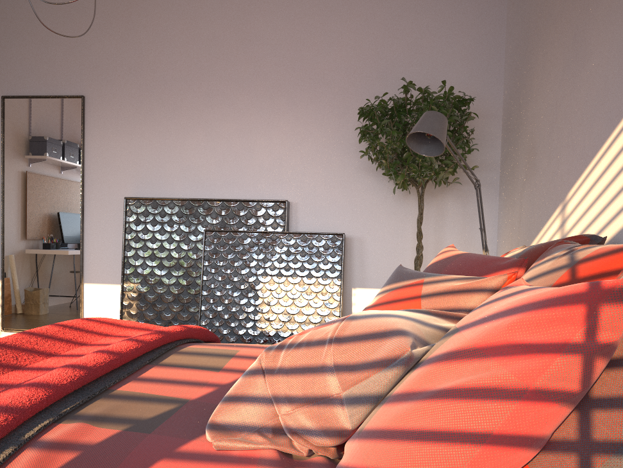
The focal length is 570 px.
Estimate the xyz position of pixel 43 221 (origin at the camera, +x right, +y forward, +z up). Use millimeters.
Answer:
(-2103, 4458, 99)

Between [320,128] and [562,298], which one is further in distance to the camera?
[320,128]

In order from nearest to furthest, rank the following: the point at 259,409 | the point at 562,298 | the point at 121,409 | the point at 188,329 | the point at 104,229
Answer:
1. the point at 562,298
2. the point at 259,409
3. the point at 121,409
4. the point at 188,329
5. the point at 104,229

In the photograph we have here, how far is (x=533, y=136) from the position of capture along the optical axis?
10.2 ft

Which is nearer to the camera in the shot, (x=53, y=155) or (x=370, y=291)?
(x=370, y=291)

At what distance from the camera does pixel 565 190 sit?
251 cm

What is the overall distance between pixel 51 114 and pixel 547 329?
445 centimetres

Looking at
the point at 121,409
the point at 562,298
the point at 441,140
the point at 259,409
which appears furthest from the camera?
the point at 441,140

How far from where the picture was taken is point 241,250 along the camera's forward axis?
4.08 meters

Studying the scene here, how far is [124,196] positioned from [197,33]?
1340 millimetres

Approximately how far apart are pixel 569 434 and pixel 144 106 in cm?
408

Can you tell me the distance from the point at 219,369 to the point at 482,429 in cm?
121

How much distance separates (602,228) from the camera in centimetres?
206

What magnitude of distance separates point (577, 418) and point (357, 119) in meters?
3.46

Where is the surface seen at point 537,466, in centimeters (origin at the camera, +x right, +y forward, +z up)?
(36, 88, -37)

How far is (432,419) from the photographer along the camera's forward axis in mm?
892

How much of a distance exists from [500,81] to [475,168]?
0.62m

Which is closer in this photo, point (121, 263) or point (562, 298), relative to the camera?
point (562, 298)

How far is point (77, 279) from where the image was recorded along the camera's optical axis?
4.42 meters

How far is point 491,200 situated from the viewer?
158 inches

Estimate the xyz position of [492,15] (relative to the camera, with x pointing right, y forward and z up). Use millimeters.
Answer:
(1260, 4028, 1514)

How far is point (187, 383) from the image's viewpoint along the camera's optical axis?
173cm

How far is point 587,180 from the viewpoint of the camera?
2.24 metres
